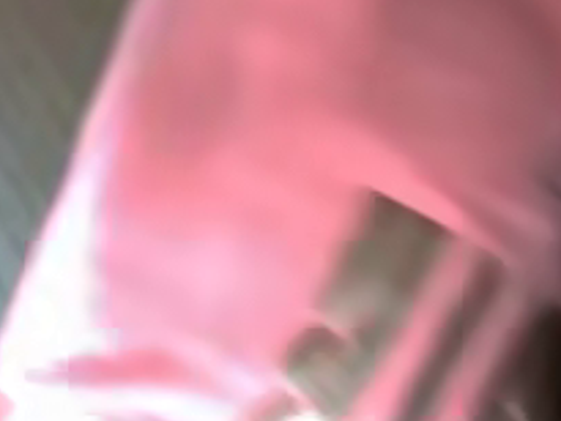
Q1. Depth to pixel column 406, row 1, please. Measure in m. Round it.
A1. ~0.19 m.

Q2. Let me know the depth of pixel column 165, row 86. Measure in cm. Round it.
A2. ~19 cm.

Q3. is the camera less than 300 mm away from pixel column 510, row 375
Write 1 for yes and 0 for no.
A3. 1

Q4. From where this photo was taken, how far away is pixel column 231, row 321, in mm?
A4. ~189 mm.

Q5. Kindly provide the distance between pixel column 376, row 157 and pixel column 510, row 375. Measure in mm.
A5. ~58 mm.

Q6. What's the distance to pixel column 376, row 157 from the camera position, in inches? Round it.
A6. ~7 in.

